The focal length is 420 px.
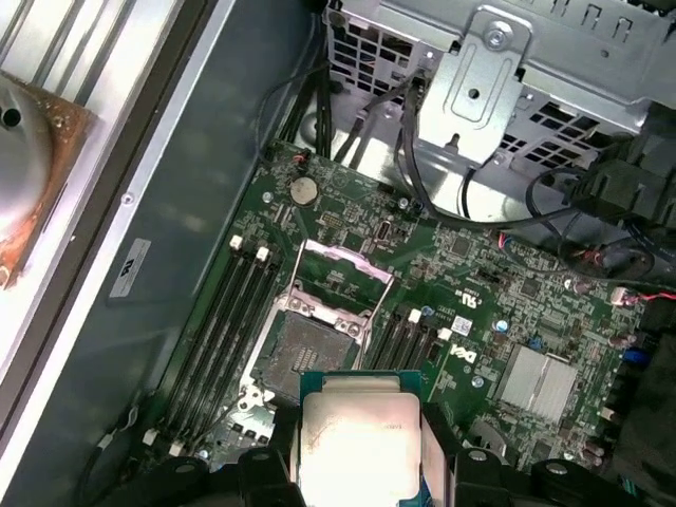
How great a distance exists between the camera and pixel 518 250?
1.014 feet

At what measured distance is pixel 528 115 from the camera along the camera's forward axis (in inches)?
10.36

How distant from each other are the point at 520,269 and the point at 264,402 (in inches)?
8.24

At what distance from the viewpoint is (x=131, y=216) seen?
0.161 meters

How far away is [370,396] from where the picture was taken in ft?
0.494

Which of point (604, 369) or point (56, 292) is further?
point (604, 369)

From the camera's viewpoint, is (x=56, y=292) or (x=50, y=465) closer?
(x=56, y=292)

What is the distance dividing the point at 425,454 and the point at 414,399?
1.8 cm

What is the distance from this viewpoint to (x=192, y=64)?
165 millimetres

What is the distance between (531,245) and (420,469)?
0.219m

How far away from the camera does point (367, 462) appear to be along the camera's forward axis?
14.8 cm

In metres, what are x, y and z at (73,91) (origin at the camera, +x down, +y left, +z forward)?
(-0.138, 0.218, 0.344)

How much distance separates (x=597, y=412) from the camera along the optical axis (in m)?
0.299

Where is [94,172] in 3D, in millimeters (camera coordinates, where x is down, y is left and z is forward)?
(-69, 196, 338)

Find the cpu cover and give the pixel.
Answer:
[338, 258]

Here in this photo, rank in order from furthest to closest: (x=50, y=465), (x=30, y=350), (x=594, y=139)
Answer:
(x=594, y=139) > (x=50, y=465) > (x=30, y=350)

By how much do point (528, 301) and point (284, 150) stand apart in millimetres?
213

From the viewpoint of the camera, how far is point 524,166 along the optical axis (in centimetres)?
33.0
